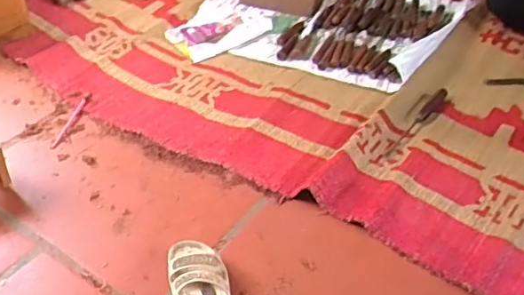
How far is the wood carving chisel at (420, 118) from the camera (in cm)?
115.4
